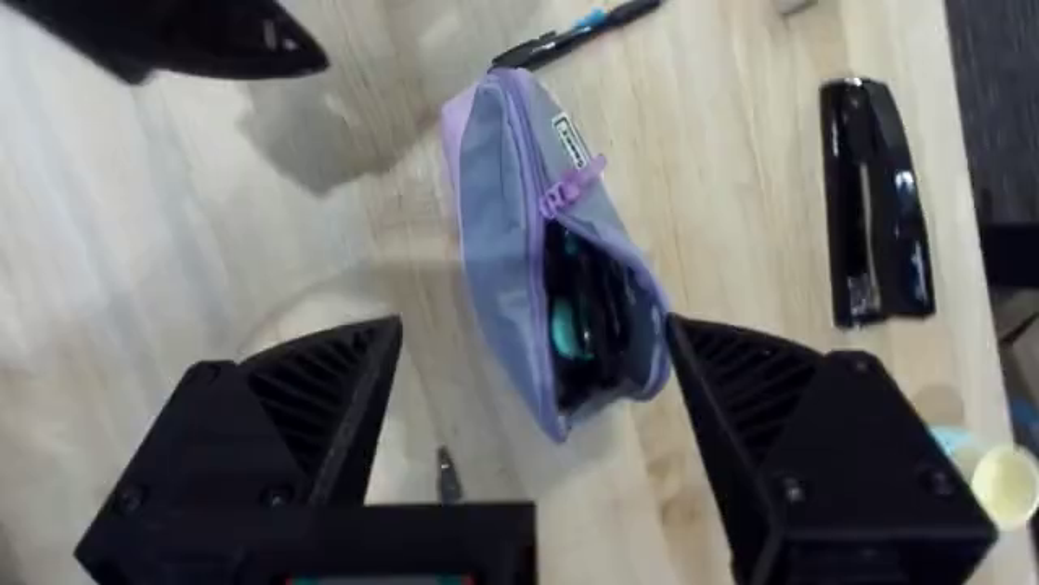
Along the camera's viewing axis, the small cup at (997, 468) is 16.3 inches out.
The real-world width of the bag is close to 3.8 inches.
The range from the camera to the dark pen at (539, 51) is 15.2 inches.
